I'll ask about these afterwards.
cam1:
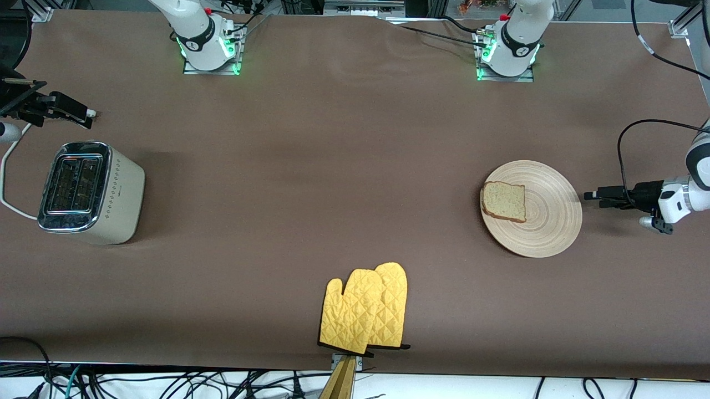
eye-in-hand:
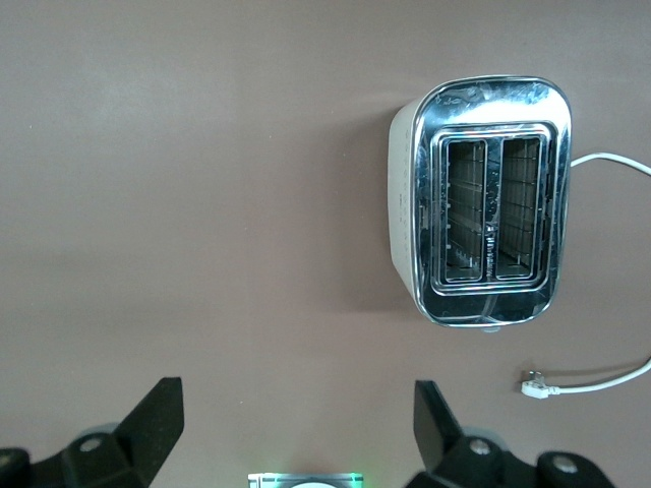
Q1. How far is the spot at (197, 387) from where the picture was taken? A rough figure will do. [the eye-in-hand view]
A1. 63 cm

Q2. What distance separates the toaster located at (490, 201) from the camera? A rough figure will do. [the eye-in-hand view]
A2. 38 cm

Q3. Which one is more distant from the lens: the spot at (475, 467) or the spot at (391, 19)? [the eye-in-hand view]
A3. The spot at (391, 19)

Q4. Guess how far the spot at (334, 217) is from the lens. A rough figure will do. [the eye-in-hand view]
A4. 57 cm

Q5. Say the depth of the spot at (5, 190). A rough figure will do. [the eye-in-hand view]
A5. 55 cm

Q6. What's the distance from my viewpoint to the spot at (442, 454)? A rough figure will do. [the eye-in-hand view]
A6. 11 cm

